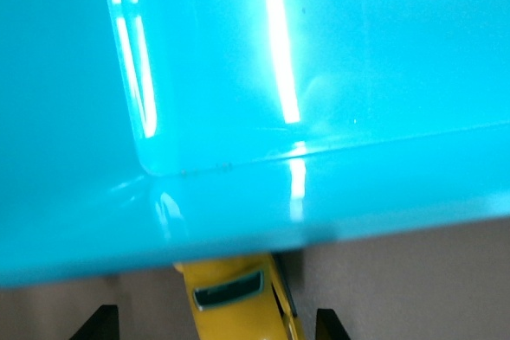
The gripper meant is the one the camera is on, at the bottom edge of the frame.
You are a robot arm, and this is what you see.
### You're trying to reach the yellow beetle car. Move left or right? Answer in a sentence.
I'd say right.

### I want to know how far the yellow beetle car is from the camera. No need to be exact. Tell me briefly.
5in from the camera.

